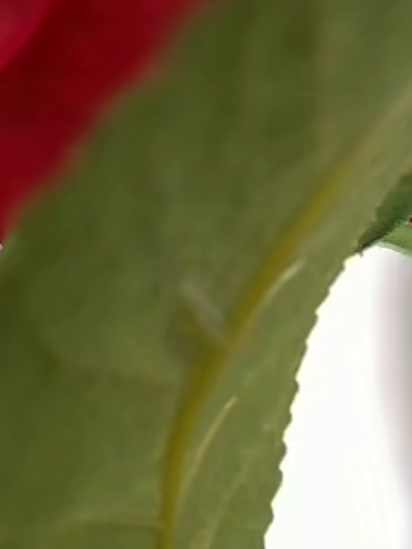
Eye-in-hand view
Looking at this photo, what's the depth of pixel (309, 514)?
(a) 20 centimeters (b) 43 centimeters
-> a
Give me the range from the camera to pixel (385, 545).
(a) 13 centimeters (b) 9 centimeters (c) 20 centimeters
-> c
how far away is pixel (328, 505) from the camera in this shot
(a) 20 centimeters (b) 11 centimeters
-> a
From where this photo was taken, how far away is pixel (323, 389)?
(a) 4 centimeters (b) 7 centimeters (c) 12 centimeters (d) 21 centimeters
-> d
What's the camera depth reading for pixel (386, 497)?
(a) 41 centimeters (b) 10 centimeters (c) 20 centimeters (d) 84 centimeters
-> c
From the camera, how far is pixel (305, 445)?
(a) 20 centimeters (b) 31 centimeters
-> a
